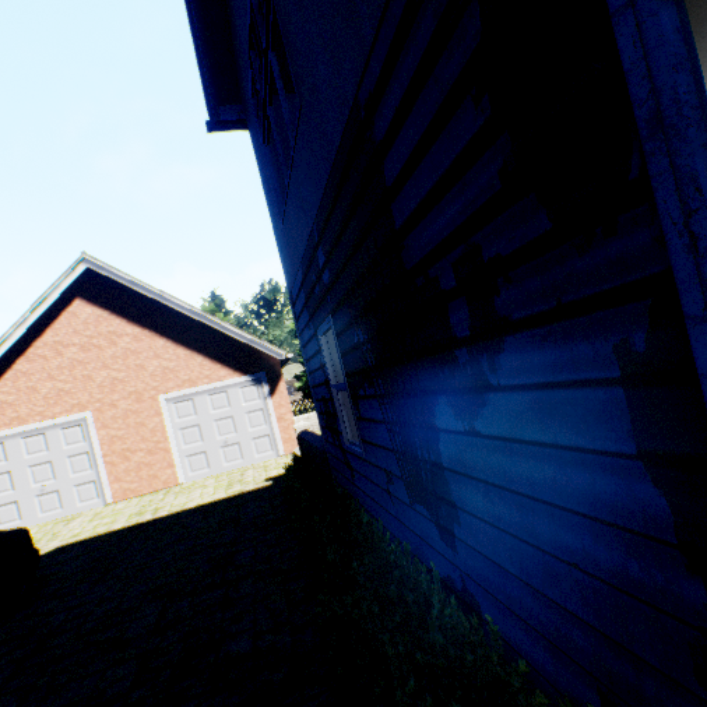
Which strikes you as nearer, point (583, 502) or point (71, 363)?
point (583, 502)

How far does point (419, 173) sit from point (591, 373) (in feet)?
4.31

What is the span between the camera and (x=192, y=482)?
14883 millimetres

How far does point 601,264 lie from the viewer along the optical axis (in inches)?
48.2

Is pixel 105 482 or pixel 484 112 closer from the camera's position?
pixel 484 112

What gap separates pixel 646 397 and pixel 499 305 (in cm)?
70

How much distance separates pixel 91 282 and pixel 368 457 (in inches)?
548

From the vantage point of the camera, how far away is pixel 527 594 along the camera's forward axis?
2.01 metres

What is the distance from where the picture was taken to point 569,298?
4.50 feet

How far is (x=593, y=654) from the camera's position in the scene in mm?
1612

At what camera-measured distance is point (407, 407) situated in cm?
301

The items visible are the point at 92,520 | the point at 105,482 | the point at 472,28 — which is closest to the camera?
the point at 472,28

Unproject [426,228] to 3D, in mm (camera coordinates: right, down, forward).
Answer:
(368, -614, 2226)

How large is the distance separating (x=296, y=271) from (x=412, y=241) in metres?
4.28

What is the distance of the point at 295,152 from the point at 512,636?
182 inches

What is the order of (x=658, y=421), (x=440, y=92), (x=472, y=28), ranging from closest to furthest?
1. (x=658, y=421)
2. (x=472, y=28)
3. (x=440, y=92)

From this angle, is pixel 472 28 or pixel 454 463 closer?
pixel 472 28

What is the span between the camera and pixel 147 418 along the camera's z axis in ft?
49.1

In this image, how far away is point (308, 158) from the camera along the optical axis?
170 inches

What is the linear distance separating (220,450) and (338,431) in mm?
10466

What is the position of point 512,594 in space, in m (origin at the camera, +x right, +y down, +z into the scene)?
(0.80, 1.22, 2.16)

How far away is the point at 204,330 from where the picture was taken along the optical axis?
15.7 meters

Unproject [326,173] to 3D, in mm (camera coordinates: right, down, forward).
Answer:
(-216, -1488, 3821)
